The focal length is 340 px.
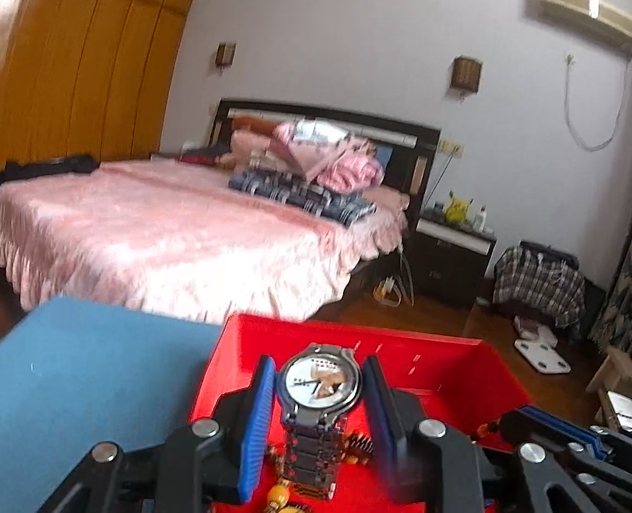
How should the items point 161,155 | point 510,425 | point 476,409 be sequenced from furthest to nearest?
point 161,155 → point 476,409 → point 510,425

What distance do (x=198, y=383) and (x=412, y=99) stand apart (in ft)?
7.816

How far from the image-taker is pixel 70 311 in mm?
321

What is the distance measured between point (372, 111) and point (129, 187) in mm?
1776

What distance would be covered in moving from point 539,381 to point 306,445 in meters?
1.640

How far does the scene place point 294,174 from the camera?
1337 millimetres

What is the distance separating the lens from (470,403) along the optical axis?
278 millimetres

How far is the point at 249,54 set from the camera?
2.648 meters

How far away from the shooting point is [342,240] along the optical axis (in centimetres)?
129.3

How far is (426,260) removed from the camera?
6.326 feet

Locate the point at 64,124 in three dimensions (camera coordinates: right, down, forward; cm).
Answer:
(-219.2, -121.1, 221.0)

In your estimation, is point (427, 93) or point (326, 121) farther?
point (326, 121)

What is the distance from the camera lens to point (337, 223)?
1.309m

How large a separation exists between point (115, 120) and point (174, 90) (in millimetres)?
740

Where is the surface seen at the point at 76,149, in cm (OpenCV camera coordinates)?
(-216.8, -101.9, 242.4)

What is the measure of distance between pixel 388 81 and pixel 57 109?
2.729 meters

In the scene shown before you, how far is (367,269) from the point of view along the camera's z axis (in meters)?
1.646

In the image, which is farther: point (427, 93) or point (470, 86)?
point (427, 93)

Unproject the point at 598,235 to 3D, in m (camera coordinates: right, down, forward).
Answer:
(1.923, -0.192, 1.725)

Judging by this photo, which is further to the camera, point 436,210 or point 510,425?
point 436,210

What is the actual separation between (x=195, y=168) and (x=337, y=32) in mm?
1558

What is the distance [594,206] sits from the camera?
67.25 inches

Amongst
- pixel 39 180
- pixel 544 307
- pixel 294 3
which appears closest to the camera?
pixel 39 180
